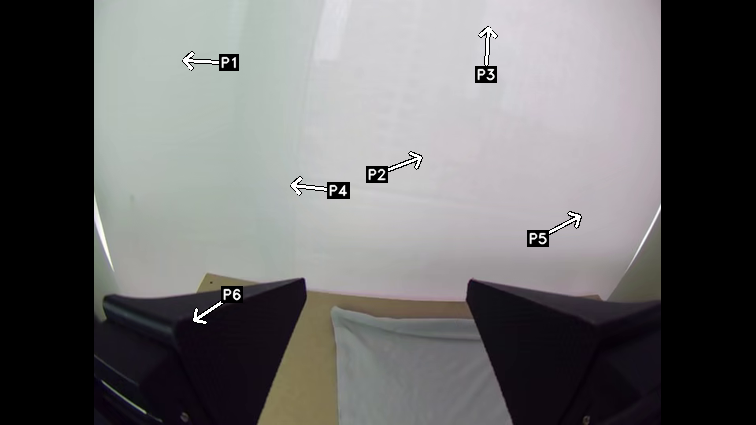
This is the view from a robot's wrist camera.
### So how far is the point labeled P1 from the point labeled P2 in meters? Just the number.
0.470

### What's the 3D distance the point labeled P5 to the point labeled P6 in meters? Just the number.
0.790

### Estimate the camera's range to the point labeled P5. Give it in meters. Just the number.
0.583

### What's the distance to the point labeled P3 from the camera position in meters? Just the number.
0.361

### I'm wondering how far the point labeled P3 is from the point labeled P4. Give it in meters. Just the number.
0.448

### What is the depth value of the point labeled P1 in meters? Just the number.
0.329

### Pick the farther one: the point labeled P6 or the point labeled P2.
point labeled P2

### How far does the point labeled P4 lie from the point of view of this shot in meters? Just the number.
0.469

